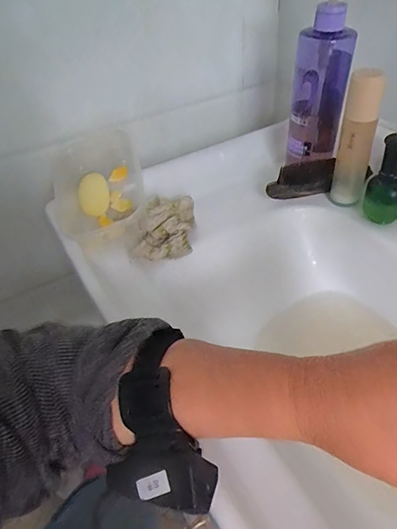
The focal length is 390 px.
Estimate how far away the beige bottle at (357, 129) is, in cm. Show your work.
Opposite edges: (371, 68), (342, 206)
True size across the line of sight ~ 17.7 cm
Apparent size = sqrt((371 - 342)**2 + (206 - 68)**2) = 141 px
Distance = focal length * true size / apparent size = 390 * 17.7 / 141 = 49.0 cm
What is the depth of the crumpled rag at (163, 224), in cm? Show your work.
Opposite edges: (158, 196), (158, 261)
True size across the line of sight ~ 8.4 cm
Apparent size = 261 - 196 = 65 px
Distance = focal length * true size / apparent size = 390 * 8.4 / 65 = 50.4 cm
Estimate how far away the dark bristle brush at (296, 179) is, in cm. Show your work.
Opposite edges: (267, 185), (333, 174)
True size across the line of sight ~ 9.3 cm
Apparent size = sqrt((333 - 267)**2 + (185 - 174)**2) = 67 px
Distance = focal length * true size / apparent size = 390 * 9.3 / 67 = 54.1 cm
